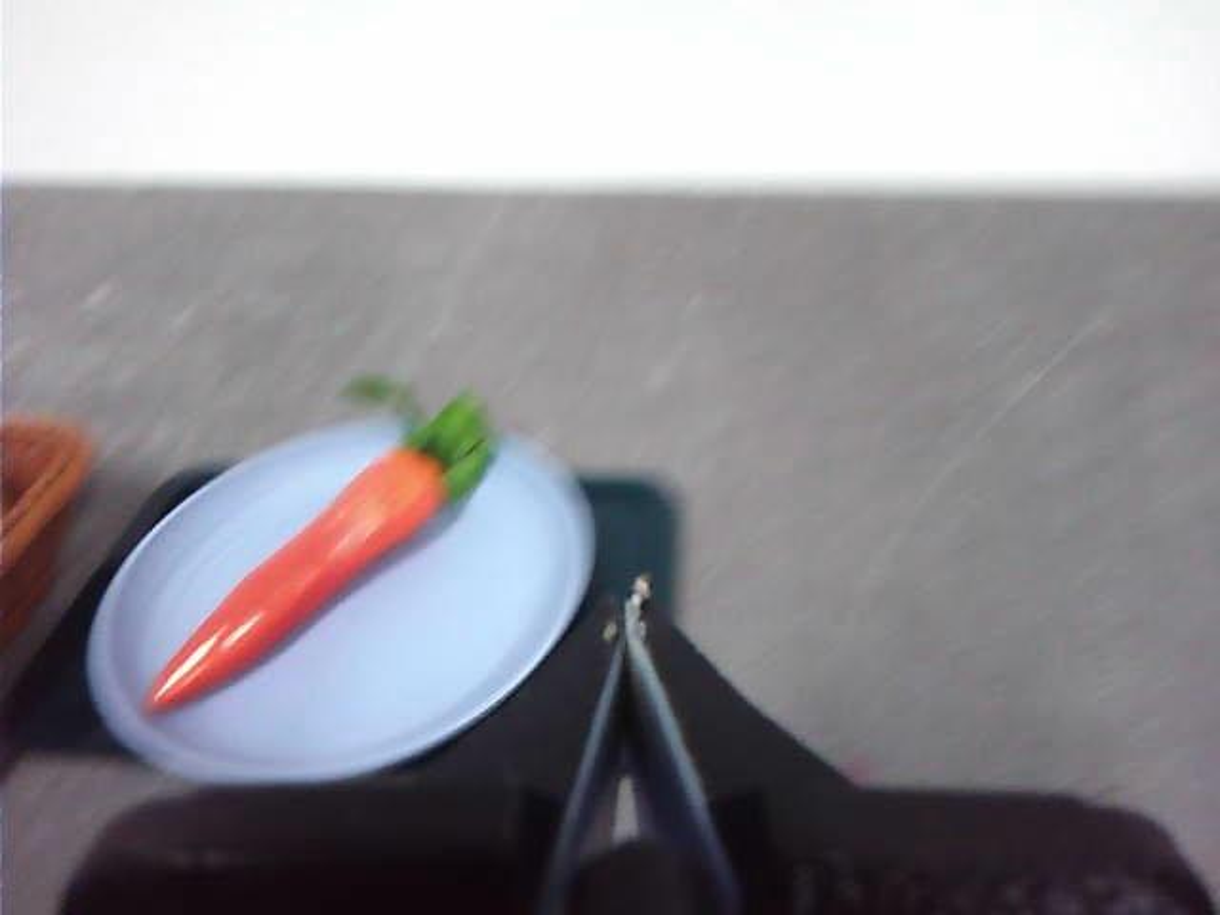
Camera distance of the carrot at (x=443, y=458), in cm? Around 41.4 cm.
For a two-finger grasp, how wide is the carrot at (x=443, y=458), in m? Around 0.029 m.
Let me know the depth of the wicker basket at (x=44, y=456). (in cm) Around 38.4 cm.
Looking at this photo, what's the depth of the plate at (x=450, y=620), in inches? Around 14.6 in.
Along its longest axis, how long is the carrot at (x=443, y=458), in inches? Around 7.1 in.
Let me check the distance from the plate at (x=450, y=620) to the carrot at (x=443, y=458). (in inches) Around 3.3 in.
